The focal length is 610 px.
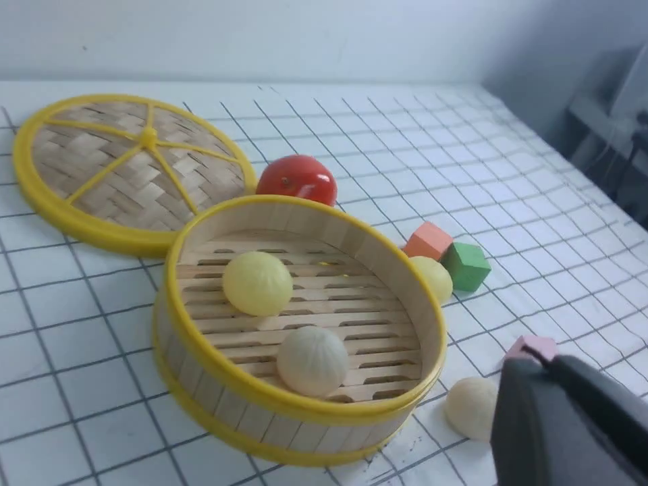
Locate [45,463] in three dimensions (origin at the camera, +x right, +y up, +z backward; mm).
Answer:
(-164, -130, -355)

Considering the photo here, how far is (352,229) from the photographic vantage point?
0.540m

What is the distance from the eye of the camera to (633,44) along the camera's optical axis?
4.053 feet

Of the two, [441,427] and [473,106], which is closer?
[441,427]

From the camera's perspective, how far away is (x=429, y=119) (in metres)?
0.880

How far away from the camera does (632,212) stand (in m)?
1.138

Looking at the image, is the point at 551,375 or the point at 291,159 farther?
the point at 291,159

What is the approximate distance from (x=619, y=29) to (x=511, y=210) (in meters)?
0.628

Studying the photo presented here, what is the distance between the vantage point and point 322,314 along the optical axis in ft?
1.586

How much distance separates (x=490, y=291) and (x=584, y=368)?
535 millimetres

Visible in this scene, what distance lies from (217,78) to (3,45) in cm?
24.6

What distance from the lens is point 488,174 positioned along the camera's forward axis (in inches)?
32.08

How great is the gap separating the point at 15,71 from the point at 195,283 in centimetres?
34.3

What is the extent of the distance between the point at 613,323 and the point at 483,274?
0.170m

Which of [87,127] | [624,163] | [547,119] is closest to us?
[87,127]

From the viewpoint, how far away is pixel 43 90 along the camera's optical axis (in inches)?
24.15

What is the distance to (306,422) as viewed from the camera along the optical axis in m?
0.383

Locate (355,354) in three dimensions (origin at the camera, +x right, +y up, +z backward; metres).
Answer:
(0.024, -0.085, -0.465)

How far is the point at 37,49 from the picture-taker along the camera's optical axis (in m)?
0.615

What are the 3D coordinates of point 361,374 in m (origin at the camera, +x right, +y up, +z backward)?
(0.027, -0.096, -0.445)

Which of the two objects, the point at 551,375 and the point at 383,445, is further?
the point at 383,445

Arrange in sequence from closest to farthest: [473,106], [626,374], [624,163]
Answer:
1. [626,374]
2. [473,106]
3. [624,163]

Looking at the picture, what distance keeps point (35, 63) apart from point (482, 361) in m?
0.531
